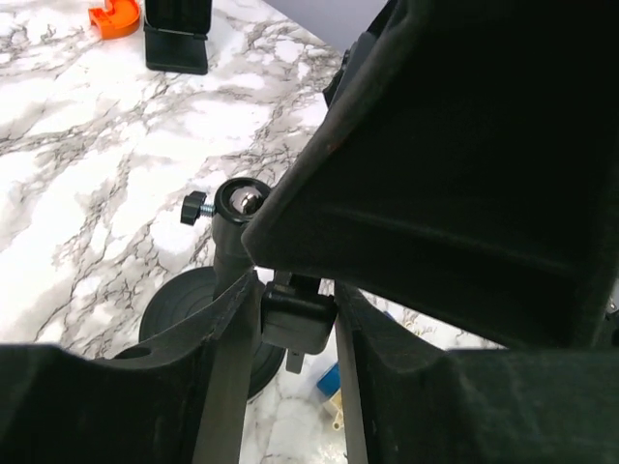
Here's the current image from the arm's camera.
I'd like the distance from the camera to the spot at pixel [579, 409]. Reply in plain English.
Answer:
The depth of the spot at pixel [579, 409] is 1.2 in.
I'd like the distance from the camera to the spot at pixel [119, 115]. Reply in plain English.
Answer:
The depth of the spot at pixel [119, 115] is 15.2 in.
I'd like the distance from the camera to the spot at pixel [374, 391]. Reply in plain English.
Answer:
The depth of the spot at pixel [374, 391] is 2.4 in.
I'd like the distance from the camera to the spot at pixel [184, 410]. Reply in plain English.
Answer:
The depth of the spot at pixel [184, 410] is 2.5 in.
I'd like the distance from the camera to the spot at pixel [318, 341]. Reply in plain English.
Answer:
The depth of the spot at pixel [318, 341] is 5.1 in.
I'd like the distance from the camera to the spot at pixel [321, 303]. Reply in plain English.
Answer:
The depth of the spot at pixel [321, 303] is 4.9 in.
